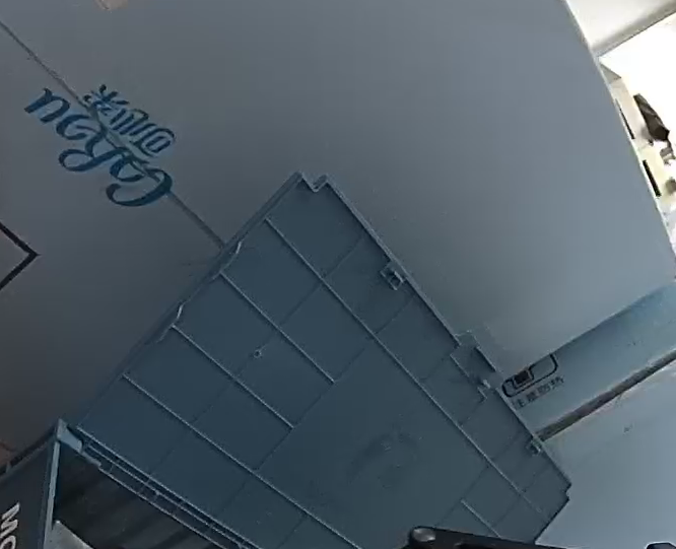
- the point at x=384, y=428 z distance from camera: 25.2 centimeters.
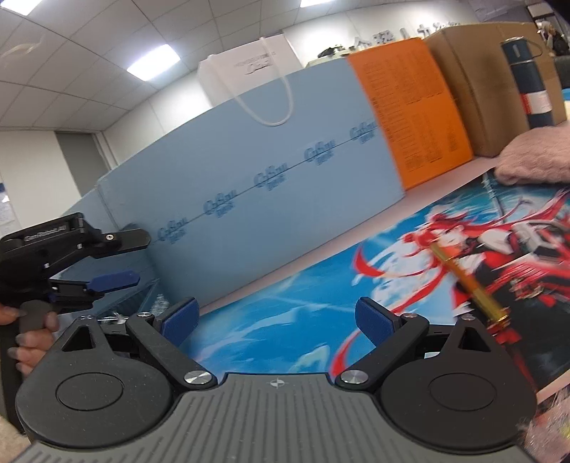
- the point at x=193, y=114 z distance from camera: 361.3 centimeters.
